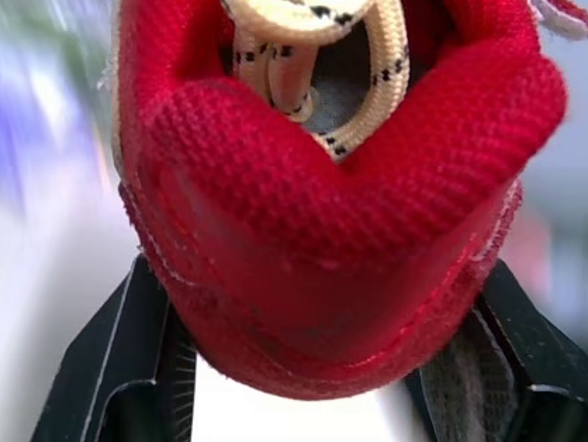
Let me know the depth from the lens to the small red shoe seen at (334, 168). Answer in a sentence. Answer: The z-distance from the camera to the small red shoe seen at (334, 168) is 5.6 centimetres.
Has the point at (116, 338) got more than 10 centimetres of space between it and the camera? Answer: No
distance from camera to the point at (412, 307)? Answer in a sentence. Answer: The point at (412, 307) is at a depth of 5.9 centimetres.
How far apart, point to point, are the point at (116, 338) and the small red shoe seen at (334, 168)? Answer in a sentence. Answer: The 3D distance between the point at (116, 338) and the small red shoe seen at (334, 168) comes to 3.4 centimetres.
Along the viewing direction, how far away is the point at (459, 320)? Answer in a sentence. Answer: Along the camera's viewing axis, the point at (459, 320) is 7.0 centimetres out.
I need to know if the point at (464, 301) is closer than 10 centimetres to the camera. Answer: Yes
